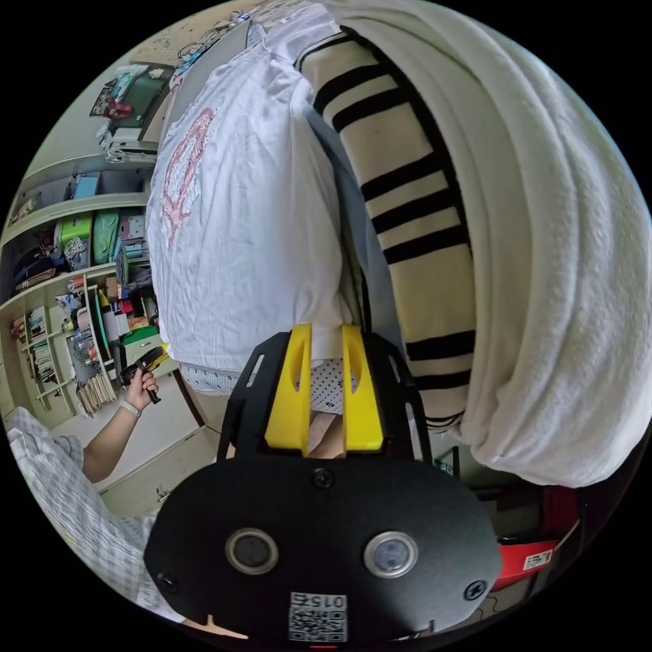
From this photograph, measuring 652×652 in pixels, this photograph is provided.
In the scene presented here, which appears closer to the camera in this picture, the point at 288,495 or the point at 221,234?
the point at 288,495

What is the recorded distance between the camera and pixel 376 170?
8.6cm

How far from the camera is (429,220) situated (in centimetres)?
8.6

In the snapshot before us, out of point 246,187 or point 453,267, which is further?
point 246,187

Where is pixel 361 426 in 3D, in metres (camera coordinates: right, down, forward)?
(0.013, 0.036, 0.064)

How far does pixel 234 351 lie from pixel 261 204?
19.3cm

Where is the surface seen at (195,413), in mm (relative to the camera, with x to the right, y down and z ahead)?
(-1914, 1268, 2278)

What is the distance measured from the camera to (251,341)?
22.9 centimetres

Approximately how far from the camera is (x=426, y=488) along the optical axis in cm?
3.8

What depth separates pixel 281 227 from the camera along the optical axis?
0.172 meters

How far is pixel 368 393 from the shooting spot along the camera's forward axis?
75 millimetres

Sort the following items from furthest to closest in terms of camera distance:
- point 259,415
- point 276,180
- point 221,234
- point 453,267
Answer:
point 221,234
point 276,180
point 453,267
point 259,415

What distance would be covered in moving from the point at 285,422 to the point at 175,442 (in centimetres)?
329.3

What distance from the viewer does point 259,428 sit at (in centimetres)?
6.2

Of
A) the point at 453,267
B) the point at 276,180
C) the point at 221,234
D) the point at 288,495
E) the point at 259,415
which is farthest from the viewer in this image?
the point at 221,234

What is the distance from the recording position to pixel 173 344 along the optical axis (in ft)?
1.398

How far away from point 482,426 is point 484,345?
0.193ft

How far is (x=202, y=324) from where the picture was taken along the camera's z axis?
0.298m

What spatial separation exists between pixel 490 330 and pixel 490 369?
21 millimetres

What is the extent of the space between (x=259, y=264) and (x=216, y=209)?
128 mm

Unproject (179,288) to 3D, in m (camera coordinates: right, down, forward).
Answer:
(-0.304, -0.080, 0.332)

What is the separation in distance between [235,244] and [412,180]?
0.208m

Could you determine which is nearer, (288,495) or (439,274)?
(288,495)
